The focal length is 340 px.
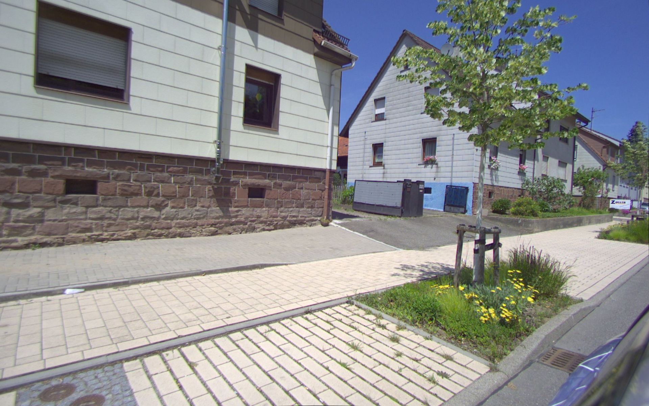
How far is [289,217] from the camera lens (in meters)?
9.40

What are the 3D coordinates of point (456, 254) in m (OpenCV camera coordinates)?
(3.28, 1.28, 8.08)

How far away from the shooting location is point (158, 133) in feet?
23.3

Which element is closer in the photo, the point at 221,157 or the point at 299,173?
the point at 221,157

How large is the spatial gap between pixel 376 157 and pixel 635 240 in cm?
1285

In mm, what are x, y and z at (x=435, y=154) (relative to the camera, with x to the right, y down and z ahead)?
(6340, -2384, 18492)

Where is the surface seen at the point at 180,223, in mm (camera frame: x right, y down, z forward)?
(-3120, 514, 7491)

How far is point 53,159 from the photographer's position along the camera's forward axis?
19.9 feet

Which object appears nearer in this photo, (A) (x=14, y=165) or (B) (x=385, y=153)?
(A) (x=14, y=165)

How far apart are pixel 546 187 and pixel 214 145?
768 inches

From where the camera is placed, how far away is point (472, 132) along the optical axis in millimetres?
4587

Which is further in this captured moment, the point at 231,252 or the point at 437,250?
the point at 437,250

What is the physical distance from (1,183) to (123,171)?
1815 mm

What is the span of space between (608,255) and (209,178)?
1069cm

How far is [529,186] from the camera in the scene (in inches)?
782

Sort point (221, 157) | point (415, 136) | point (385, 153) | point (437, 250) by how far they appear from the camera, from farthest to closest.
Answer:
1. point (385, 153)
2. point (415, 136)
3. point (437, 250)
4. point (221, 157)

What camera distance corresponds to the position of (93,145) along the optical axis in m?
6.36

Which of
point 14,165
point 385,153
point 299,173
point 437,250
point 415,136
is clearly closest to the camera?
point 14,165

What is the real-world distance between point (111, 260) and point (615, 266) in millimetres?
10178

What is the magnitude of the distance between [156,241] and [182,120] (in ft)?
8.47

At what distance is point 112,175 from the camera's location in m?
6.64

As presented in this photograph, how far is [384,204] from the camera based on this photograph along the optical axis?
1373 cm

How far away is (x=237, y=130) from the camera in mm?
8245
